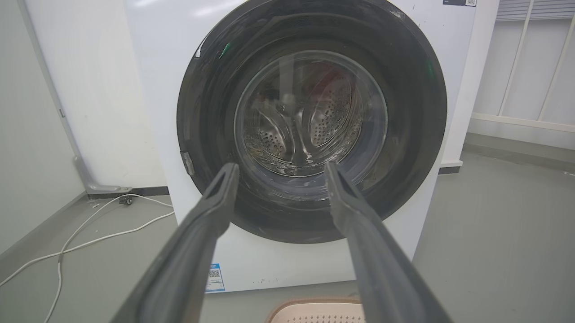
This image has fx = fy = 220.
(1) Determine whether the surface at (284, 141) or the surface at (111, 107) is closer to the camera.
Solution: the surface at (284, 141)
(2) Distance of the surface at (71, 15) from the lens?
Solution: 77.5 cm
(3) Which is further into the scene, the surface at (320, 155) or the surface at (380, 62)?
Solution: the surface at (320, 155)
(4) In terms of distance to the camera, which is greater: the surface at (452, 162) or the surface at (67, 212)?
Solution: the surface at (452, 162)
